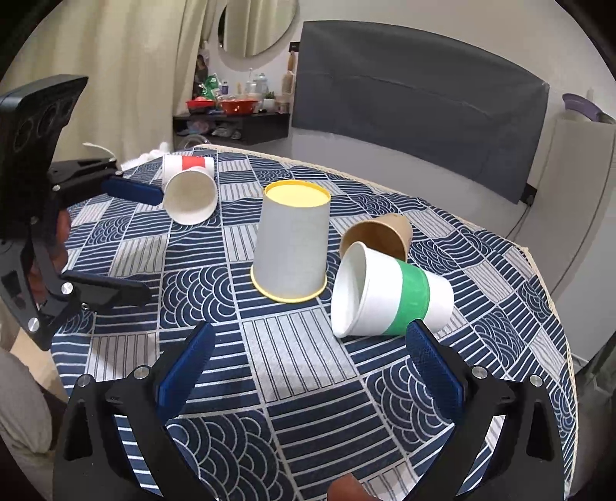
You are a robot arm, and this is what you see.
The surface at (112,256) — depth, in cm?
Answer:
21.8
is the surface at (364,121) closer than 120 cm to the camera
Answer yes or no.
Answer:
Yes
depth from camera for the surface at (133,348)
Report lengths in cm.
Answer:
14.3
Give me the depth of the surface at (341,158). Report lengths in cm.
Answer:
105.6
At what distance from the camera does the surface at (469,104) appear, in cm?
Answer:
62.7
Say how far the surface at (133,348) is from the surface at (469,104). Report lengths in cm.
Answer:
114.8
